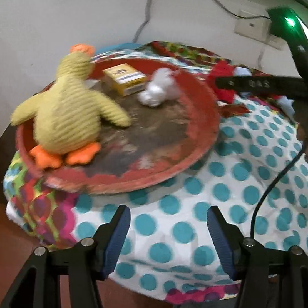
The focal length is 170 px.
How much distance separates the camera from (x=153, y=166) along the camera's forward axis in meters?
0.21

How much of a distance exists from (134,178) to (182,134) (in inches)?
3.88

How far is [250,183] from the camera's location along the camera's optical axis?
0.20 m

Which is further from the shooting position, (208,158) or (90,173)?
(208,158)

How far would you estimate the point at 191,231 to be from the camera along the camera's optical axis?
0.16m

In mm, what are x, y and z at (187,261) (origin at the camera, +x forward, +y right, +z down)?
(146, 33, 109)

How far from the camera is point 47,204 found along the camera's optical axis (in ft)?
0.57

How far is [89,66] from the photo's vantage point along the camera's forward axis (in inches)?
9.12

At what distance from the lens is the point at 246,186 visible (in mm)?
192

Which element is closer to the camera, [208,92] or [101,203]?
[101,203]

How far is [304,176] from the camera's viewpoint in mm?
206

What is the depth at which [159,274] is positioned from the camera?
0.592 ft

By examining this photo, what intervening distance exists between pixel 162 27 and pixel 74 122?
40.7 centimetres

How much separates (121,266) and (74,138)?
161mm

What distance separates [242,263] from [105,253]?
0.06 meters

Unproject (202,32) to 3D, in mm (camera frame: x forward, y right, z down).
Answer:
(388, 132, -356)

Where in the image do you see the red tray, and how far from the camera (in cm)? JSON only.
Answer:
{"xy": [198, 149], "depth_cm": 18.4}

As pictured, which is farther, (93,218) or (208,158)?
(208,158)
